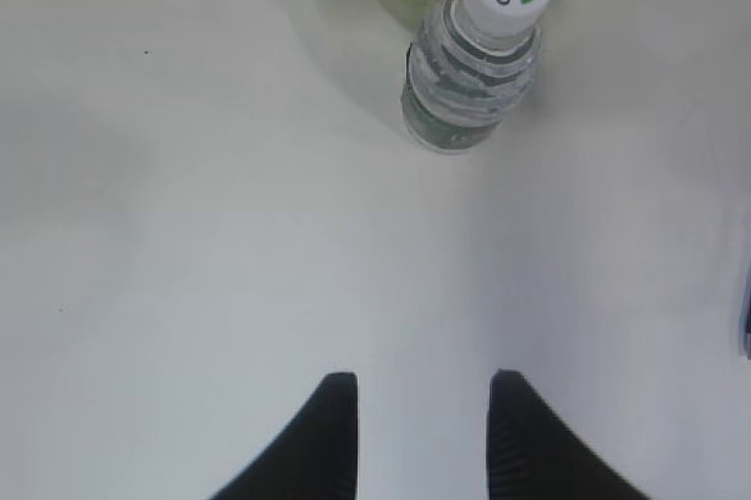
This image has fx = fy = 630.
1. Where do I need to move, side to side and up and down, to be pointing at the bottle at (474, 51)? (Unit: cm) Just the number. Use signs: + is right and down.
(+2.2, -6.0)
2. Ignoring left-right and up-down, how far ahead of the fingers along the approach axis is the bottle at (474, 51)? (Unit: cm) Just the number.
16.9
